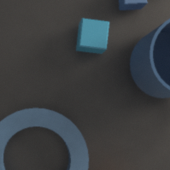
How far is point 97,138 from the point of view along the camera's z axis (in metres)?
0.425

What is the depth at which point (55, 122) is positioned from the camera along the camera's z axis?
0.396 meters

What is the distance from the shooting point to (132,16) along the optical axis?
1.447ft

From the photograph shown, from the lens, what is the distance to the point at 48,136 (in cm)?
41.8

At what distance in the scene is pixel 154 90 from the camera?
400mm

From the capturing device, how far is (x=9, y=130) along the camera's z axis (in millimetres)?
389

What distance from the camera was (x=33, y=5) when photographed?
427 mm

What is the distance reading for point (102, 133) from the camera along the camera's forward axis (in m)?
0.426
